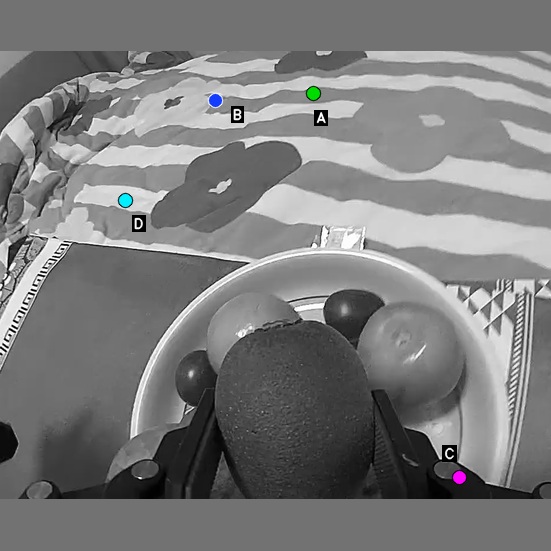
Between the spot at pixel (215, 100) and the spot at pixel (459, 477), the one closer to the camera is the spot at pixel (459, 477).
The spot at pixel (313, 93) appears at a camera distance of 75.7 centimetres.
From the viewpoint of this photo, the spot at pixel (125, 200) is 77.3 centimetres away.
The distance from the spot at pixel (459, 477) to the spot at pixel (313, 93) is 83.1 centimetres.
